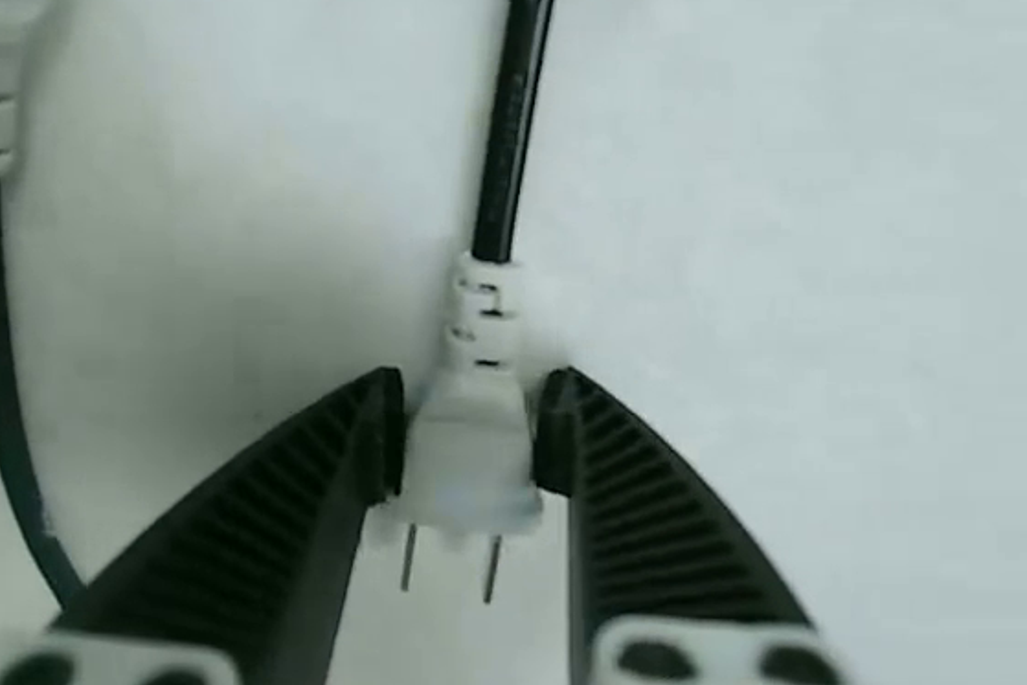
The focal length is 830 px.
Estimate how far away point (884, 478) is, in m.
0.127
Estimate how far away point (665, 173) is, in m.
0.108
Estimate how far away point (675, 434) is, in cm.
12.6
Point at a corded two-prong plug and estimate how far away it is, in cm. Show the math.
Position in the image: (469, 437)
Opposite edges: (465, 534), (503, 265)
Apparent size = √((503 − 465)² + (534 − 265)²) = 272 px
Physical size ≈ 4.0 cm
Distance = focal length × physical size ÷ apparent size = 830 × 4.0 ÷ 272 = 12.2 cm
